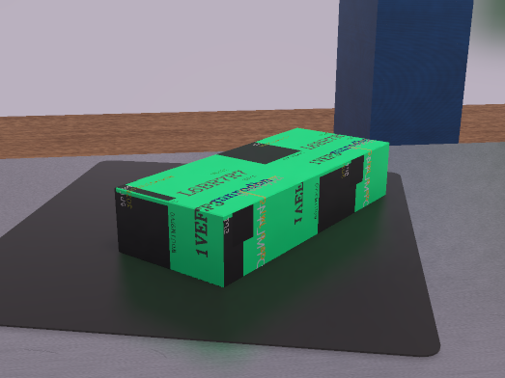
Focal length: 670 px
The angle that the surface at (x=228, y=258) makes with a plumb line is 0°.
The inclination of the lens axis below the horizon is 18°.
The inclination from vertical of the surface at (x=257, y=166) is 90°.
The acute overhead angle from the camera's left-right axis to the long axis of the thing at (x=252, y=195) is 54°.
